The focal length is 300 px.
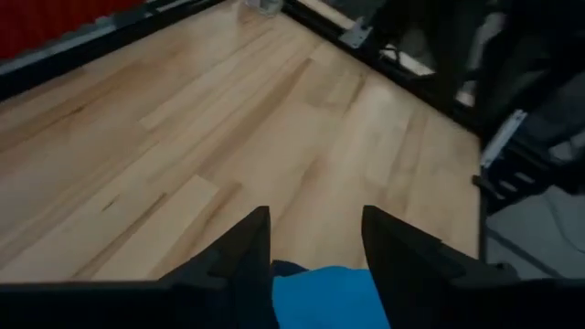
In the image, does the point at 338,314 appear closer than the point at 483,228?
Yes

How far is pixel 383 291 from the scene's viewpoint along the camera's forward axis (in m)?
0.09

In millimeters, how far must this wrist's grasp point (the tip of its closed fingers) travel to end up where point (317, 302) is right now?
140

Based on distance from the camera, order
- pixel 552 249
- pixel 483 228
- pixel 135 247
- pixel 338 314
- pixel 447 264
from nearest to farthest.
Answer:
pixel 447 264 → pixel 338 314 → pixel 135 247 → pixel 483 228 → pixel 552 249

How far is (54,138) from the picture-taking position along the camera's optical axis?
37.9 centimetres

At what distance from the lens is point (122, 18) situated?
0.53 meters

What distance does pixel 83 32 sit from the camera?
1.555 feet

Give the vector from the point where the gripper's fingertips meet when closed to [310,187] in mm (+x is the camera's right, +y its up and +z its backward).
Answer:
(15, -13, -371)

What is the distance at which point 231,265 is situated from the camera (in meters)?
0.06

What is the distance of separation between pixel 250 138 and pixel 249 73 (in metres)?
0.17

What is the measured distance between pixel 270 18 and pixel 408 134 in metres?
0.44

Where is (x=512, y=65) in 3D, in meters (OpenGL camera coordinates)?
(0.136, 0.064, -0.184)

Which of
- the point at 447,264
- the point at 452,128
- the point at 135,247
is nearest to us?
the point at 447,264

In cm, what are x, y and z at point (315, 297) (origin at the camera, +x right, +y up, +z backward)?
(1.6, -9.9, -22.5)

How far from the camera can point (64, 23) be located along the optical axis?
0.42 metres

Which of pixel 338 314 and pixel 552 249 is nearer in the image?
pixel 338 314

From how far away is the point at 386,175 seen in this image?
0.56m

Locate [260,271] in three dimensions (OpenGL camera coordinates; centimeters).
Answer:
(-1.0, -3.1, -8.9)

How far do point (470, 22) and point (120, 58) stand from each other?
0.52 meters

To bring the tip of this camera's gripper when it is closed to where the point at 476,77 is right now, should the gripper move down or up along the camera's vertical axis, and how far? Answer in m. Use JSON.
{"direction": "up", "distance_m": 0.080}

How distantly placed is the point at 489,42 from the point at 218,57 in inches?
19.70

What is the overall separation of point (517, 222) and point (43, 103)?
2.40 metres

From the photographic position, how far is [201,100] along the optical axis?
0.50 meters

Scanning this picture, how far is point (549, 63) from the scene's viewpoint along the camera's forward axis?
607 mm

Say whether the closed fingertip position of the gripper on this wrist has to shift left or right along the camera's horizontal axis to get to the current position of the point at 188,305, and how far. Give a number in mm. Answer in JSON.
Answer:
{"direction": "left", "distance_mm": 25}
